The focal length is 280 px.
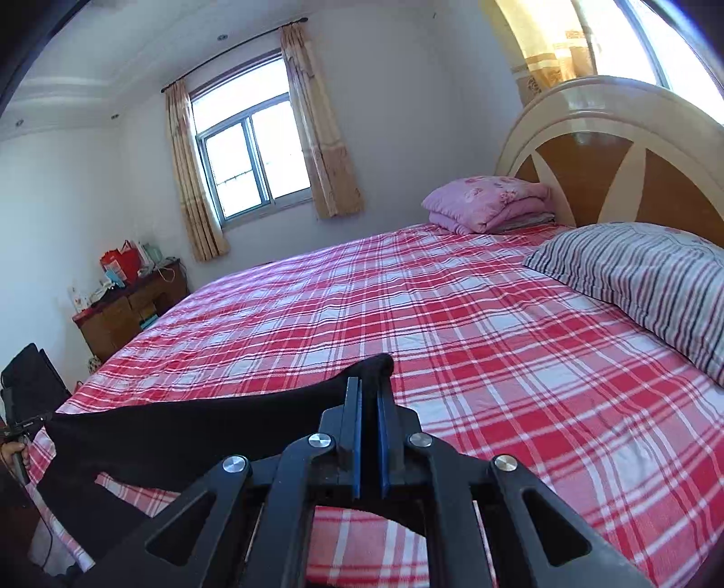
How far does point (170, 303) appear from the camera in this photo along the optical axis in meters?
2.140

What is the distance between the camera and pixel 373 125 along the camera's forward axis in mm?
1815

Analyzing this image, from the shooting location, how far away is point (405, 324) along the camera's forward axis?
0.505 metres

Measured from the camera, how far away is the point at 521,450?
194mm

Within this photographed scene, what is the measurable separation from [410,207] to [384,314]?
1750 millimetres

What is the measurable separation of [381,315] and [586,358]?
1.270 ft

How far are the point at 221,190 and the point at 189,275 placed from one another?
3.001 ft

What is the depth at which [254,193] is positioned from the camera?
2.167 m

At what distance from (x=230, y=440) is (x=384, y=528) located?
0.134 meters

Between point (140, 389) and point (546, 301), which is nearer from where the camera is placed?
point (546, 301)

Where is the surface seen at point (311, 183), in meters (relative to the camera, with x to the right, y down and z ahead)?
(-0.416, -0.992, 1.972)

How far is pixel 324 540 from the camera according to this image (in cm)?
16.4

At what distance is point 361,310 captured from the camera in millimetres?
604

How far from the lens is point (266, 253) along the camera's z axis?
230.1 centimetres

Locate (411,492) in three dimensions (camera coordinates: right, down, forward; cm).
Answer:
(1.2, 4.8, 6.2)

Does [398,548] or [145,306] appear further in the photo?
[145,306]

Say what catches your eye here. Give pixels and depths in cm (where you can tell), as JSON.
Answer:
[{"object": "pants", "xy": [180, 429], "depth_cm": 14.9}, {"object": "round headboard", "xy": [601, 135]}, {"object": "folded pink quilt", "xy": [489, 199], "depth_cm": 86.8}, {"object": "striped pillow", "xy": [642, 289]}]

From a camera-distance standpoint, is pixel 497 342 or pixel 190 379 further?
pixel 190 379
